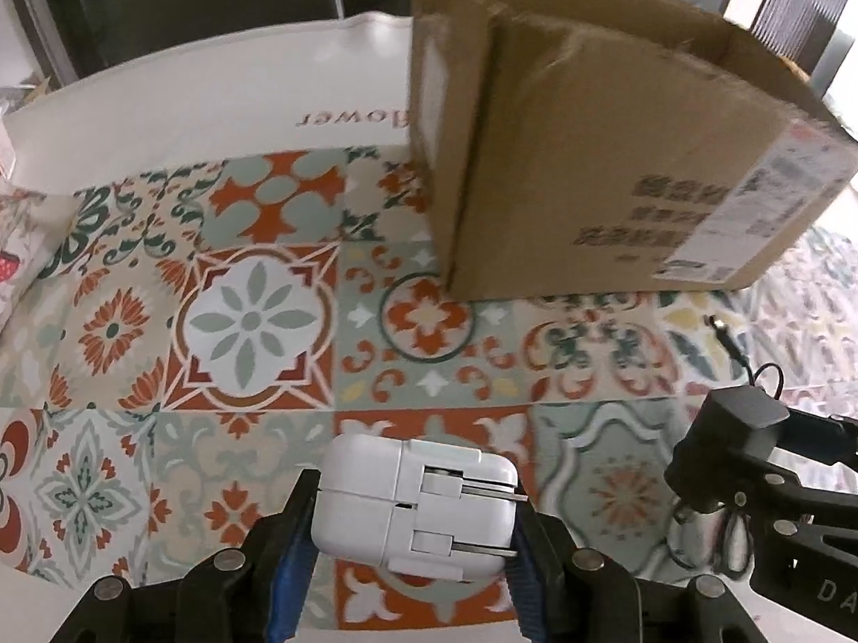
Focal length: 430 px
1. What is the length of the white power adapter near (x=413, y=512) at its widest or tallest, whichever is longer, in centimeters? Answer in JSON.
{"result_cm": 4.3}
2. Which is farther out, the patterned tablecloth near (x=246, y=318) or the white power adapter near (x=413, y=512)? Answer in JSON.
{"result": "patterned tablecloth"}
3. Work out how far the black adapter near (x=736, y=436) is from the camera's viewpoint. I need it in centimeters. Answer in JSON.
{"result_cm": 11.8}
